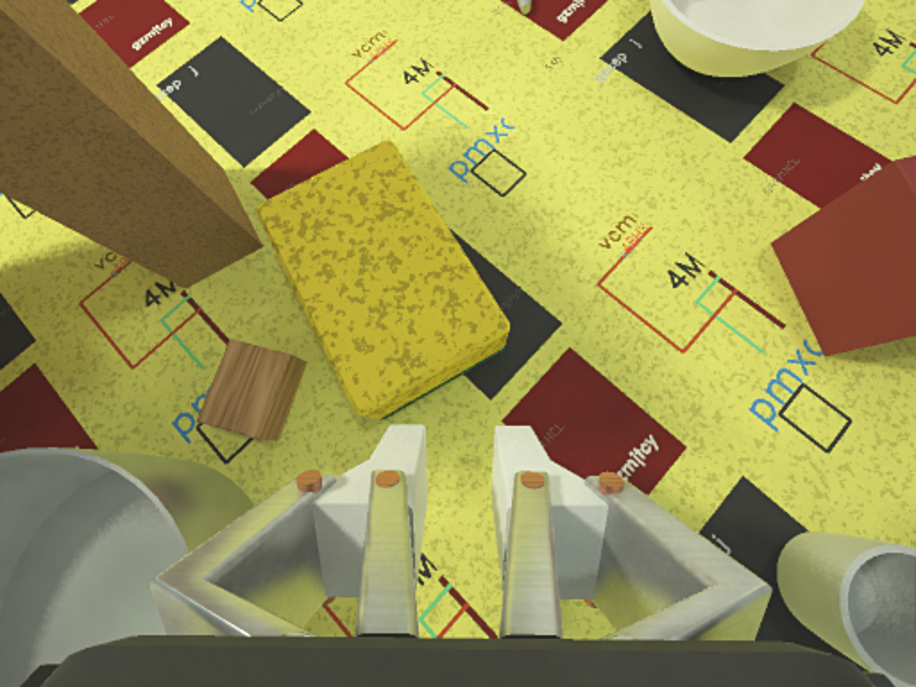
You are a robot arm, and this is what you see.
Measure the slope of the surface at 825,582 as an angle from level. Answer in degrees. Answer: 88 deg.
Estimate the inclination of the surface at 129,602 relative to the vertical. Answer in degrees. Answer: 90 deg.
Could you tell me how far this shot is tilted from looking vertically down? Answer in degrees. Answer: 14 deg.
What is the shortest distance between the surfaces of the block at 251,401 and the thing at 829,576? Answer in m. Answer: 0.188 m.
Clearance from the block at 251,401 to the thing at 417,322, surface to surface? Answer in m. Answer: 0.015 m.
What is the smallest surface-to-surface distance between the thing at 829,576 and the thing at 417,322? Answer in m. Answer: 0.120 m.
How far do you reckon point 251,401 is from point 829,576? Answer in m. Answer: 0.197 m.
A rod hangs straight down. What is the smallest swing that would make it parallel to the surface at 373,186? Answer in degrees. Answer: 90 deg.
